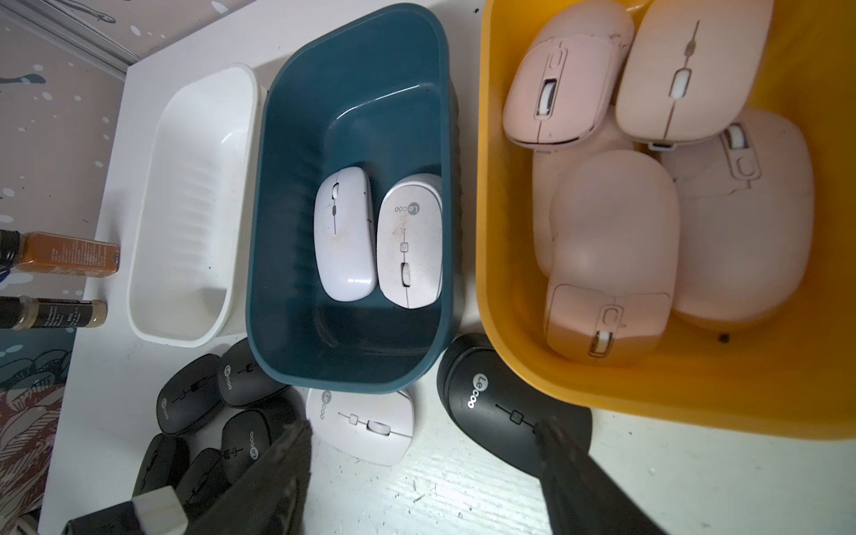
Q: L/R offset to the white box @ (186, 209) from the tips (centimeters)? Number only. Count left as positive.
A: 27.9
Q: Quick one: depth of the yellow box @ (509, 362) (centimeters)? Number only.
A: 14.7
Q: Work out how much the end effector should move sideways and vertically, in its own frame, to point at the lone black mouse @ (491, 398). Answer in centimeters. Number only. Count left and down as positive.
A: (-3.9, 6.1)
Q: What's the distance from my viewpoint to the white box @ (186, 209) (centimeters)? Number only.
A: 34.6
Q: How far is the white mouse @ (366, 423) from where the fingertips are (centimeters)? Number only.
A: 14.2
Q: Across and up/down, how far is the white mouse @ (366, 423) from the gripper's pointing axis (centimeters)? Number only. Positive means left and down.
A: (4.4, 10.6)
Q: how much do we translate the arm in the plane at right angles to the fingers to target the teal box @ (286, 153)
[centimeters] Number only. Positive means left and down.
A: (12.4, -5.1)
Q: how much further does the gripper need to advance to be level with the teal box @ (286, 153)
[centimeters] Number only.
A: 21.3
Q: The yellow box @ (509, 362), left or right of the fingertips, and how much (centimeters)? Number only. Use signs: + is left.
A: -4.0
